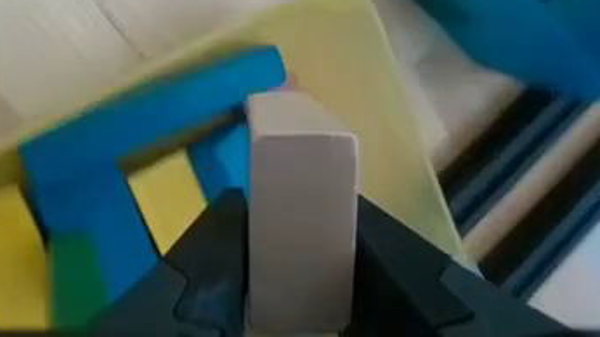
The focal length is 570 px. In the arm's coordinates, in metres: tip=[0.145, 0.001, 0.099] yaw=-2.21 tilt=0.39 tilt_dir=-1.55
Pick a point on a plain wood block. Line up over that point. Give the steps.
Plain wood block: at (302, 218)
Where the gripper would land: (183, 138)
Gap right in the image ≈ -0.010 m (measured parallel to the ground, though from here the point appears right of the landing spot)
Gap up in the image ≈ 0.009 m (measured parallel to the ground, though from here the point appears below the landing spot)
Image right, in the arm's axes = (cos(yaw), sin(yaw)) = (cos(-2.21), sin(-2.21)) = (-0.597, -0.803)
Image up, in the arm's axes = (-sin(yaw), cos(yaw)) = (0.803, -0.597)
Move = gap right × image right + gap up × image up = -0.010 × (-0.597, -0.803) + 0.009 × (0.803, -0.597) = (0.013, 0.003) m
Goal = tip + move = (0.145, 0.001) + (0.013, 0.003) = (0.158, 0.004) m
Distance to move = √(0.013² + 0.003²) = 0.013 m
Lined up to begin with (within 0.02 m)? 0.013 < 0.02, so yes
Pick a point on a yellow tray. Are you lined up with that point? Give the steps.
Yellow tray: at (368, 52)
Where the gripper would land: (183, 138)
Gap right in the image ≈ 0.050 m
Gap up in the image ≈ 0.031 m
Image right, in the arm's axes = (cos(yaw), sin(yaw)) = (cos(-2.21), sin(-2.21)) = (-0.597, -0.803)
Image up, in the arm's axes = (-sin(yaw), cos(yaw)) = (0.803, -0.597)
Move = gap right × image right + gap up × image up = 0.050 × (-0.597, -0.803) + 0.031 × (0.803, -0.597) = (-0.005, -0.059) m
Goal = tip + move = (0.145, 0.001) + (-0.005, -0.059) = (0.140, -0.058) m
Distance to move = √((-0.005)² + (-0.059)²) = 0.059 m
Lined up (within 0.02 m)? 0.059 ≥ 0.02, so no
